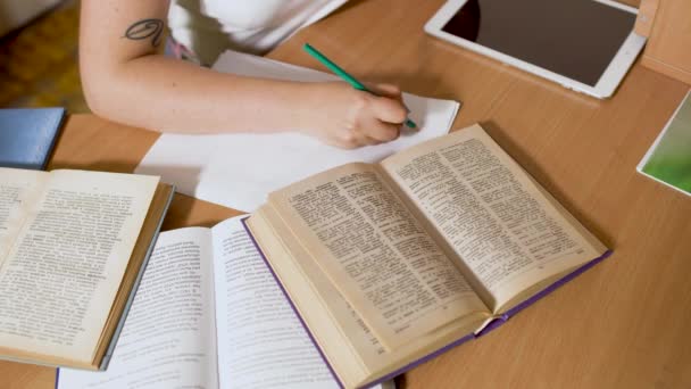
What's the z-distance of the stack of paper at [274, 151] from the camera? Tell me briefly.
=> From the viewpoint of this photo, the stack of paper at [274, 151] is 970 mm away.
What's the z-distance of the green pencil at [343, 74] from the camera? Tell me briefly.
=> From the viewpoint of this photo, the green pencil at [343, 74] is 973 mm away.
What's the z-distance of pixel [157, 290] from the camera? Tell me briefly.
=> From the viewpoint of this photo, pixel [157, 290] is 857 mm away.
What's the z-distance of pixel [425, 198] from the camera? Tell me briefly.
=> From the viewpoint of this photo, pixel [425, 198] is 885 mm away.
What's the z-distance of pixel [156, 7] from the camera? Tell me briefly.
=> From the viewpoint of this photo, pixel [156, 7] is 993 mm away.
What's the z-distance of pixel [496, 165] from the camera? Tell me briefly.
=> From the viewpoint of this photo, pixel [496, 165] is 918 mm away.
